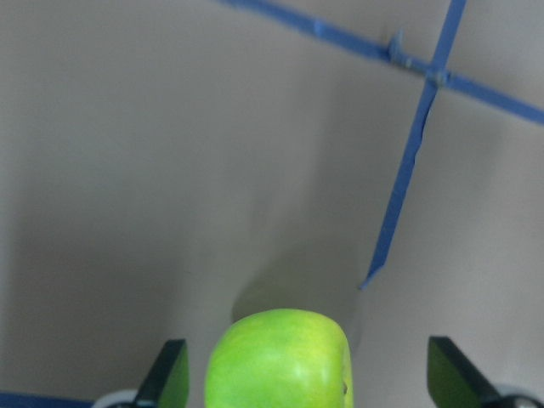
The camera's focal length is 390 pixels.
depth of the spot at pixel (34, 64)
(in inches)
~7.7 inches
Estimate how far from the lens the spot at pixel (385, 132) is. (in inches)
~9.6 inches
Checking: how far is the spot at pixel (241, 298) from my camera right now, in inches?
~9.5 inches
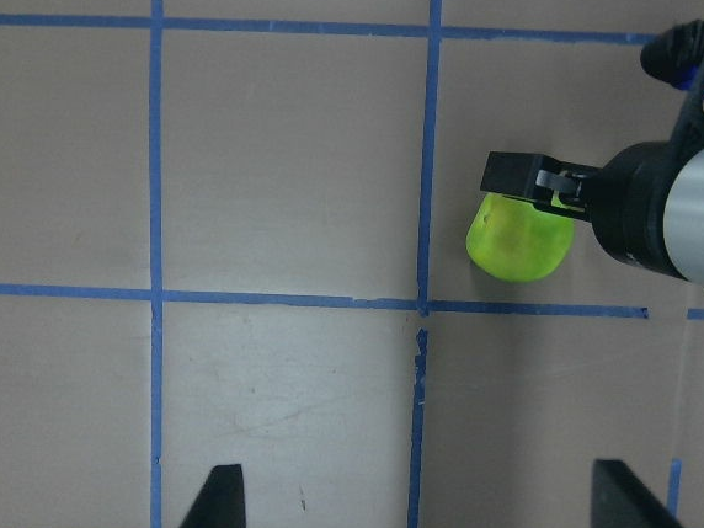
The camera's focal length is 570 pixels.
depth of the spot at pixel (48, 437)
(in inches)
~21.2 inches
Estimate how far from the lens the spot at pixel (335, 156) is. (in inches)
~19.7 inches
Checking: how far is the spot at pixel (433, 387) from my camera right now, in inches?
~20.4 inches
